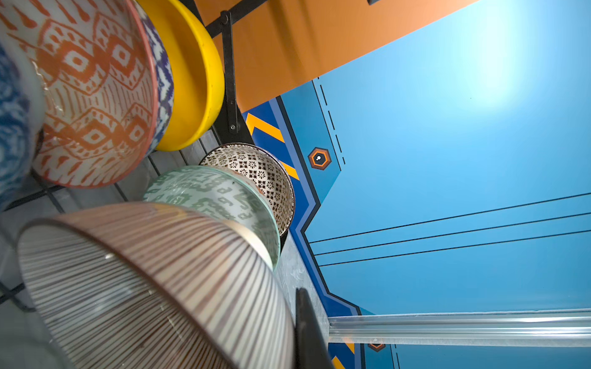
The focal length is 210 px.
[INFO] depth difference (the spot at (495, 272) farther than the spot at (333, 59)): 10.4 centimetres
[INFO] camera-nearest of the spot at (291, 266) and the spot at (229, 269): The spot at (229, 269)
[INFO] the spot at (405, 157) vs the spot at (317, 234) closest: The spot at (405, 157)
